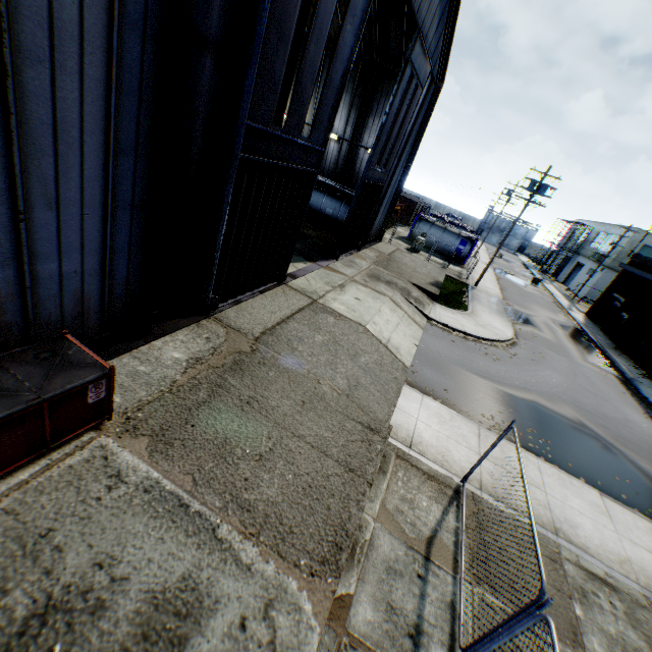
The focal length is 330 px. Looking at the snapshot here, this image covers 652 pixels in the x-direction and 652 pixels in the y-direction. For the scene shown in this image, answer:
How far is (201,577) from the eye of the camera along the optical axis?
170 inches

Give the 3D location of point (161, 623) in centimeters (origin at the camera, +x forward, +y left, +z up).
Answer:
(382, 193, -349)

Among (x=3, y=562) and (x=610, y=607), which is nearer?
(x=3, y=562)

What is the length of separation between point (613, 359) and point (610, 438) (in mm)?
13921

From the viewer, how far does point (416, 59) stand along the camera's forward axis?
14.8m

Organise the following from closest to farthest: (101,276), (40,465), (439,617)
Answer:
1. (40,465)
2. (439,617)
3. (101,276)

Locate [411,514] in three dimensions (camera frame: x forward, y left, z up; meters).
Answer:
(6.82, -1.78, -3.95)

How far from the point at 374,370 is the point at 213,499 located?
21.4 ft

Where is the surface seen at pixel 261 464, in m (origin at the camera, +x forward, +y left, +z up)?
(6.04, 1.20, -2.56)

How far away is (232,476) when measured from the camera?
5648 mm

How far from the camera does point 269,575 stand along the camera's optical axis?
461cm

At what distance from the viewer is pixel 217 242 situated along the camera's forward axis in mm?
8500

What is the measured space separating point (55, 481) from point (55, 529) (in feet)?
2.33

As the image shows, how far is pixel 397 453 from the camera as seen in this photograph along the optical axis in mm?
8172

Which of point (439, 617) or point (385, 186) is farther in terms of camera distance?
point (385, 186)

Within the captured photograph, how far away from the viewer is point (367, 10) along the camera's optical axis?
371 inches

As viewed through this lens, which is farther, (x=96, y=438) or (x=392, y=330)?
(x=392, y=330)

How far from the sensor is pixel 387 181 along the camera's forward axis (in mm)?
21391

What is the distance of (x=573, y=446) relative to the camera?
11766mm

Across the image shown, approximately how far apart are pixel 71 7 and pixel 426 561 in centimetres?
993

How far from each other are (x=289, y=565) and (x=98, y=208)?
6.46m

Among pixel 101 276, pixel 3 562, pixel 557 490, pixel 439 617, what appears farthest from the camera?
pixel 557 490

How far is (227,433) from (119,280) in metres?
3.76
